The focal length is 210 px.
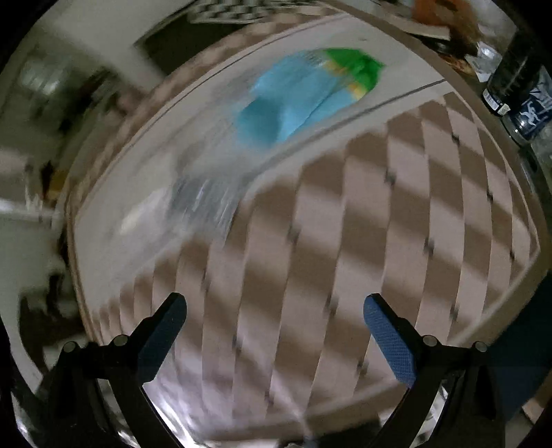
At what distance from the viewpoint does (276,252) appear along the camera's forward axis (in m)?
0.231

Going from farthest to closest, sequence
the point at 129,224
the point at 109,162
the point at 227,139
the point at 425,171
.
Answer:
1. the point at 109,162
2. the point at 129,224
3. the point at 227,139
4. the point at 425,171

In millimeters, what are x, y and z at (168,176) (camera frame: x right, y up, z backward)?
(-162, 88, -288)

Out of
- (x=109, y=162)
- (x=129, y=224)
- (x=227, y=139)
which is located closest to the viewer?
(x=227, y=139)

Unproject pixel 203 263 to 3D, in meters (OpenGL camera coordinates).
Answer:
(-0.090, -0.037, -0.256)

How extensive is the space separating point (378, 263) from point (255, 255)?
0.134 metres

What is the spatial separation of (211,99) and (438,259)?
38.3 centimetres

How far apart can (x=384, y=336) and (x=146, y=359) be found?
0.337 ft

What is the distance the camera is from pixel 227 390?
232mm

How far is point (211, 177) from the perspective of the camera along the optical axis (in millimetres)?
264

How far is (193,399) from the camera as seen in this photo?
0.807 ft

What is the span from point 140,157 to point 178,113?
0.350 ft

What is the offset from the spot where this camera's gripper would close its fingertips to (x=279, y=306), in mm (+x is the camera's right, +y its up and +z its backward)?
(4, -43, -95)

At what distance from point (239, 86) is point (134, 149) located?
0.782 feet

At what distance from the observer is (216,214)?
256 mm

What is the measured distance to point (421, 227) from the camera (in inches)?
7.44

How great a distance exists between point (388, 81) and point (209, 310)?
391 mm

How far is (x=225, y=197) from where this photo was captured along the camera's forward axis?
0.254 m

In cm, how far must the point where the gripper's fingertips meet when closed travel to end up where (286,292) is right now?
9.9

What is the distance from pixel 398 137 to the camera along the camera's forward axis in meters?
0.201

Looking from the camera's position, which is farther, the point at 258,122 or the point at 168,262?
the point at 168,262

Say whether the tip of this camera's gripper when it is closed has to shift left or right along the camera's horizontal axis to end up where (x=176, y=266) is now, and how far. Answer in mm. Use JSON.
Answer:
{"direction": "left", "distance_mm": 136}

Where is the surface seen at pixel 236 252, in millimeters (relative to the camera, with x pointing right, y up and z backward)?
(-44, -21, -244)

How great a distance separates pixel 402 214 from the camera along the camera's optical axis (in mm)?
196

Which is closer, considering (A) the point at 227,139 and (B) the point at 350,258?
(B) the point at 350,258

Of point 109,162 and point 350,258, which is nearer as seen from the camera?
point 350,258

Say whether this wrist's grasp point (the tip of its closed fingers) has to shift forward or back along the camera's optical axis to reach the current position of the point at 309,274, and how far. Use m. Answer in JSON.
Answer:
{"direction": "forward", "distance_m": 0.090}
